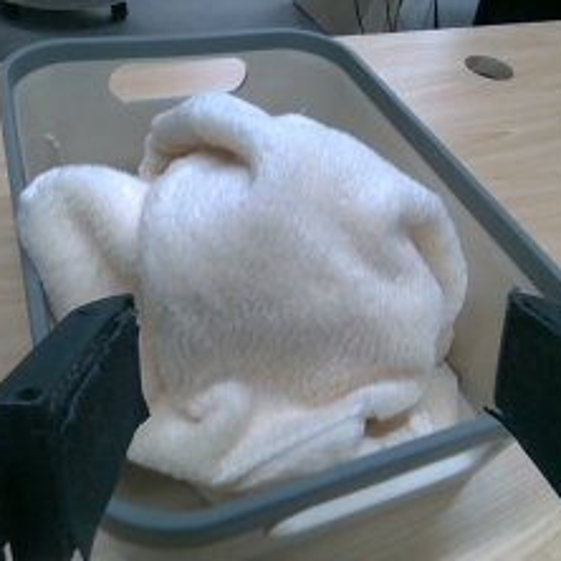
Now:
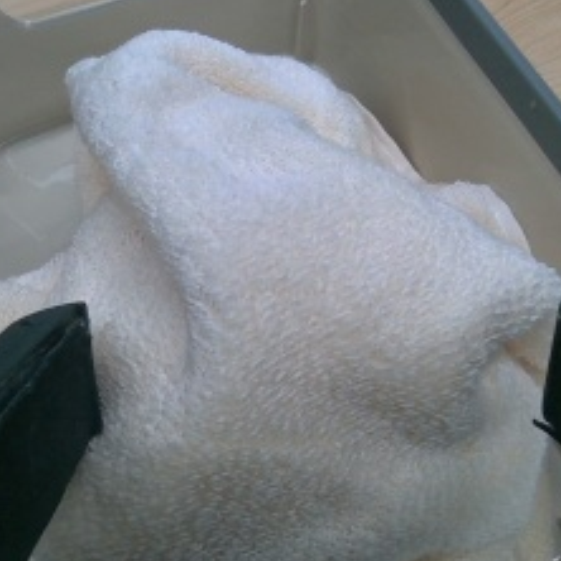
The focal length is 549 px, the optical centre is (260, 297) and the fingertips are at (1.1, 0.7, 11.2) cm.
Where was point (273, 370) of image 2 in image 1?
[293, 184]
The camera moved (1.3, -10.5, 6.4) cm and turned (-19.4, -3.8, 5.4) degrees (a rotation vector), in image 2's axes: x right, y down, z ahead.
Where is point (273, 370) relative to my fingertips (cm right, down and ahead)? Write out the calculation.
In image 1: (293, 184)
Lens distortion: small
Without the rotation = (293, 184) rotated by (19.4, 3.8, -5.4) degrees = (315, -40)
Shift in y = -40 - 370 = -410 px
Pixels from centre = -40 - 297 = -337 px
Depth = (focal length · move down - pixels from centre · move ahead) / shift = (549 · (-10.5) - (-337) · 6.4) / (-410) = (-5764.5 - (-2156.8)) / (-410) = -3607.7 / (-410) = 8.8 cm
Right of the camera = (x - centre x) · depth / focal length = (273 - 260) · 8.8 / 549 = 0.2 cm
Down from the camera = (y - centre y) · depth / focal length = (370 - 297) · 8.8 / 549 = 1.2 cm
Offset = (right, down, depth) - fingertips = (0.2, 1.2, 8.8) - (1.1, 0.7, 11.2) = (-0.9, 0.5, -2.4) cm
If I closed now, would that point be between the fingertips? maybe
